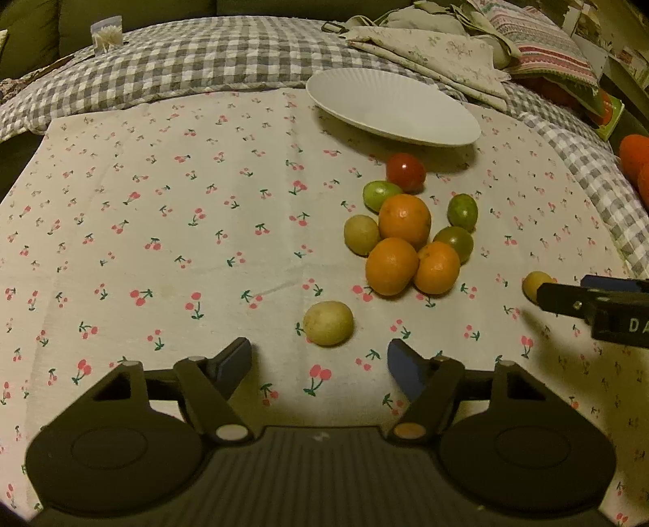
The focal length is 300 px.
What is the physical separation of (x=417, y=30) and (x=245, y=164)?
531 millimetres

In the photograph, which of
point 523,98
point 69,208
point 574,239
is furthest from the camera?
point 523,98

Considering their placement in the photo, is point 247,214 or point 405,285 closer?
point 405,285

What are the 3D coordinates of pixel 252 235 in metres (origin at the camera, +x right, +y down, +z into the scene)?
(-0.049, -0.027, 0.211)

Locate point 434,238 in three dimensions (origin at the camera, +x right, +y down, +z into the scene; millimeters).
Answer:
(84, -26, 213)

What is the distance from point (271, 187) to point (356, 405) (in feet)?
0.59

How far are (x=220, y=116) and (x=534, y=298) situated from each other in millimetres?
369

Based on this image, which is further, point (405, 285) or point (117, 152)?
point (117, 152)

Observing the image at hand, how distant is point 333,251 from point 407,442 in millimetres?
163

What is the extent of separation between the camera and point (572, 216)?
0.28 metres

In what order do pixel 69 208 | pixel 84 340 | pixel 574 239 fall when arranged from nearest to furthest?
pixel 84 340
pixel 69 208
pixel 574 239

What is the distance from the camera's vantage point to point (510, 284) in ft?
0.69

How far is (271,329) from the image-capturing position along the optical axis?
6.79 inches

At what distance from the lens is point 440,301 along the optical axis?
0.20 m

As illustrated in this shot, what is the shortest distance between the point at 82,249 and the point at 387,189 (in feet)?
0.83

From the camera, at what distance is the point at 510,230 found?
0.820 feet

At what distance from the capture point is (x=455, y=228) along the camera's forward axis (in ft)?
0.69

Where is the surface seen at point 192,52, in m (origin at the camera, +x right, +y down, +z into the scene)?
(-0.187, -0.320, 0.322)

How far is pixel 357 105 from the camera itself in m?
0.34

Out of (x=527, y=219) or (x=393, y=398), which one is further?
(x=527, y=219)

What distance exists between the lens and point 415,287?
201mm

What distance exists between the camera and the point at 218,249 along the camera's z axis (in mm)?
202

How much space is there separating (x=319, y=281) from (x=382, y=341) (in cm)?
5.5
